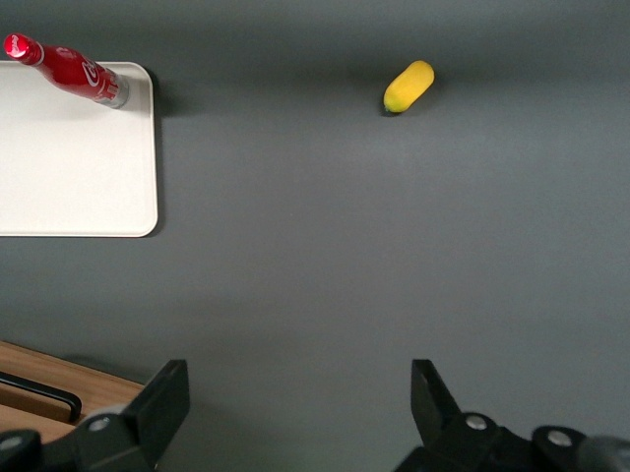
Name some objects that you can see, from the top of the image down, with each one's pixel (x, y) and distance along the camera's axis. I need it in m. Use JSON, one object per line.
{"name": "red bottle", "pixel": [67, 69], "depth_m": 0.450}
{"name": "yellow mango", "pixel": [409, 85], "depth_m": 0.535}
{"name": "white tray", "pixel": [71, 165], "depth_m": 0.593}

